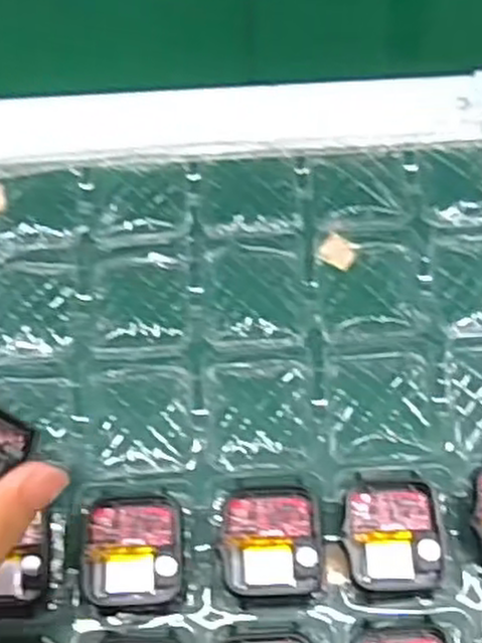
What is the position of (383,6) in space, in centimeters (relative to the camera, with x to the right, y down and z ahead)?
(15.1, -31.8, 87.4)

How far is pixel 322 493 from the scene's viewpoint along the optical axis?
0.909ft

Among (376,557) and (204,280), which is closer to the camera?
(376,557)

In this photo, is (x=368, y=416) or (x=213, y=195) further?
(x=213, y=195)

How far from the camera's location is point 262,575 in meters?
0.27

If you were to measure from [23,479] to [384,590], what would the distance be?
0.442 ft

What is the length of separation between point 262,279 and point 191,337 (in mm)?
42

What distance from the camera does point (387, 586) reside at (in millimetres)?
264

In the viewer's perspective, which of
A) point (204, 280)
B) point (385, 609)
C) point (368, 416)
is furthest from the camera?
point (204, 280)

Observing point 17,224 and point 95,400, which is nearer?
point 95,400

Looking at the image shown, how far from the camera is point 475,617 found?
253mm

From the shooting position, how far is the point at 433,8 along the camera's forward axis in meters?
0.84

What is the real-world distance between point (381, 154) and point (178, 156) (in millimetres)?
95

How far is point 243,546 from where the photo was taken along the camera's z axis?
273 millimetres

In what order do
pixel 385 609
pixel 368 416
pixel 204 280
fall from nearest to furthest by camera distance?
pixel 385 609, pixel 368 416, pixel 204 280

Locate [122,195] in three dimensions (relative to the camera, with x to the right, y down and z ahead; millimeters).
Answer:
(-54, -54, 368)

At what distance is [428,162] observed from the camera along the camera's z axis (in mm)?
366

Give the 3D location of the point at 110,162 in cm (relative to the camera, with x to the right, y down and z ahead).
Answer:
(-6.1, -7.1, 38.1)

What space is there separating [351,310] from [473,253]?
6.1 cm

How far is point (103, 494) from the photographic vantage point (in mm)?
289

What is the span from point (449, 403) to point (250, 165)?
0.481 ft

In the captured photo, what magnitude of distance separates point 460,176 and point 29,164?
202mm

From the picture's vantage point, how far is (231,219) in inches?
14.02
